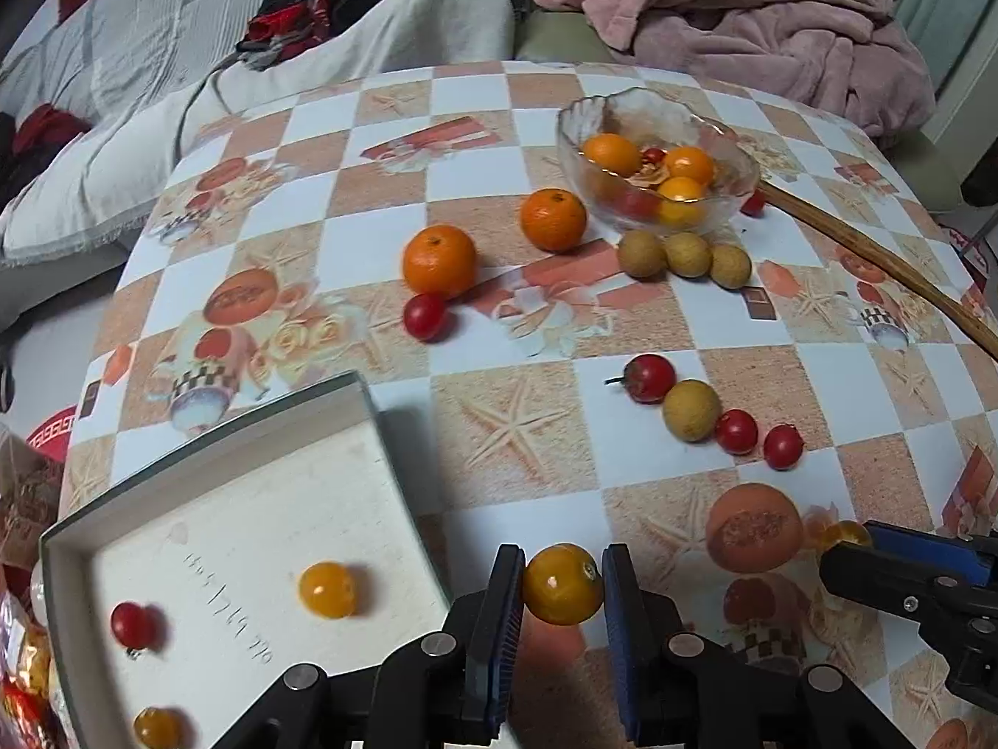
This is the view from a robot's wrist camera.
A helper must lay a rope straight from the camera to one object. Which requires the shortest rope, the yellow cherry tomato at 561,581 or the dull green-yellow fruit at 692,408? The yellow cherry tomato.
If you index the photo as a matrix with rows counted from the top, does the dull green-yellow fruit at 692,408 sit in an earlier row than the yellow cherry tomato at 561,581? Yes.
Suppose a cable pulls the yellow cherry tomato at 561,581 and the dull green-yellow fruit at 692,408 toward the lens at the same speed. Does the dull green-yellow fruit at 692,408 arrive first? No.
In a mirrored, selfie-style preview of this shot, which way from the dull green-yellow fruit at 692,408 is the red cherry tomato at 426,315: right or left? Right.
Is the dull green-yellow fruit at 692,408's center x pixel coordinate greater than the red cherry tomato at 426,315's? Yes.
